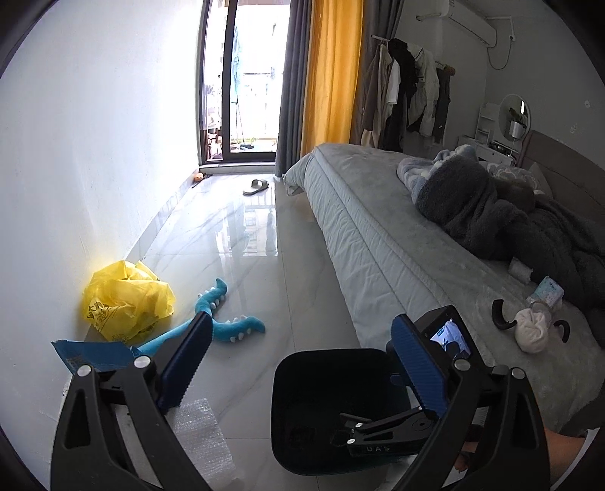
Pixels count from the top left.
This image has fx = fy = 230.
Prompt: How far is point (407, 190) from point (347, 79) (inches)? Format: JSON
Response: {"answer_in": 58.6}

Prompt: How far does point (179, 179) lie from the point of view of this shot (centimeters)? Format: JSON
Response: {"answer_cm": 146.5}

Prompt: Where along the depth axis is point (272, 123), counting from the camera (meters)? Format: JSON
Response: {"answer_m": 1.974}

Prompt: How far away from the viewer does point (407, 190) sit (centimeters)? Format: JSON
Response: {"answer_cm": 60.8}

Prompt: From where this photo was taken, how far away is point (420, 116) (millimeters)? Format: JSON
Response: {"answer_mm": 1638}

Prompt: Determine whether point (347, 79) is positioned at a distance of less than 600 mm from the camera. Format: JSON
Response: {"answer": false}

